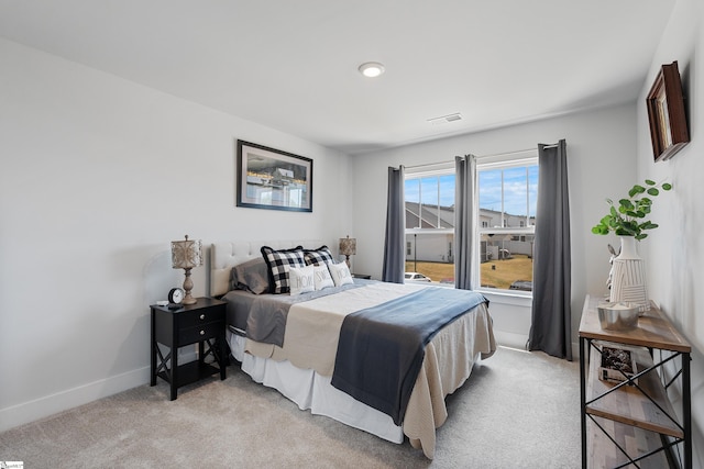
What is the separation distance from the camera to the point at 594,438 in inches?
72.1

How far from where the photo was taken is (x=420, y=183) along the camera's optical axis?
15.7 feet

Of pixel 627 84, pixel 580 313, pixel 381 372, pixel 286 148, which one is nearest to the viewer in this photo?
pixel 381 372

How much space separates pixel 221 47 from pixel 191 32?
21cm

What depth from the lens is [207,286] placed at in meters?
3.34

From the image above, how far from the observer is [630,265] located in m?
1.84

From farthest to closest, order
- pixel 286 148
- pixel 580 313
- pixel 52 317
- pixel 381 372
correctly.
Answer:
1. pixel 286 148
2. pixel 580 313
3. pixel 52 317
4. pixel 381 372

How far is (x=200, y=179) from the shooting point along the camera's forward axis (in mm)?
3299

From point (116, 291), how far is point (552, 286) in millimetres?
4186

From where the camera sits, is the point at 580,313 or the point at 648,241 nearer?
the point at 648,241

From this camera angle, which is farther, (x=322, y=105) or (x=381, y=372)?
(x=322, y=105)

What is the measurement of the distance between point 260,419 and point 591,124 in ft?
13.6

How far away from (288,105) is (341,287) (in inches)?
77.5

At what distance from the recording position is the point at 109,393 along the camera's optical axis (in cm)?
263

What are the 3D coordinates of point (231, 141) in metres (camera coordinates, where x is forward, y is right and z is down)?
(3.56, -1.31, -1.02)

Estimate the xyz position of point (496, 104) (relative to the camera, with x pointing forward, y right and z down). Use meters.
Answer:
(3.25, 1.44, -1.29)

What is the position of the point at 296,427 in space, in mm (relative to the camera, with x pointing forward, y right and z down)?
(2207, -375, 1305)

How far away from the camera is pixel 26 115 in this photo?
227cm

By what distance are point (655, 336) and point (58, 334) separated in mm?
3645

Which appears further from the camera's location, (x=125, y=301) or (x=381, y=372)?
(x=125, y=301)

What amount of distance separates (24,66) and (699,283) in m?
4.14

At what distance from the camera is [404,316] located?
2.31 m

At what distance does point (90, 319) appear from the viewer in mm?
2568
